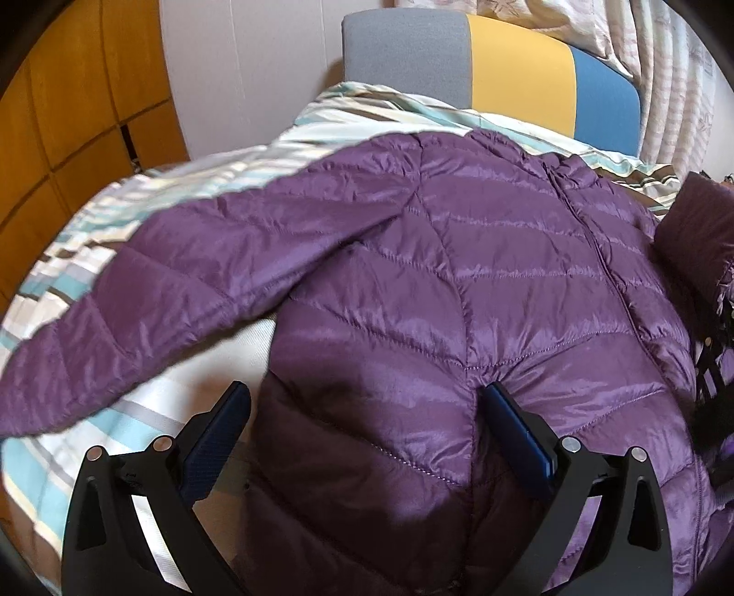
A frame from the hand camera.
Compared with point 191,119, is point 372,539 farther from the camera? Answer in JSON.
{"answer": false}
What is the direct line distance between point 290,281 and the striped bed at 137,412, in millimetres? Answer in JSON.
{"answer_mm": 115}
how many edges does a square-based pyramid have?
8 edges
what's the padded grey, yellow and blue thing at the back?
It looks like the bed's padded headboard.
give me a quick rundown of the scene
A purple quilted jacket is spread out on a bed with striped bedding, with one sleeve stretched out to the left. Behind it are a tri-coloured padded headboard and a patterned curtain, with brown wooden panelling on the left. Black gripper fingers with dark blue pads reach in from the bottom.
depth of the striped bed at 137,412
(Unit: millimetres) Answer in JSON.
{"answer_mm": 108}
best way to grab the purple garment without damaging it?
Pinch a fabric fold gently, avoid the zip
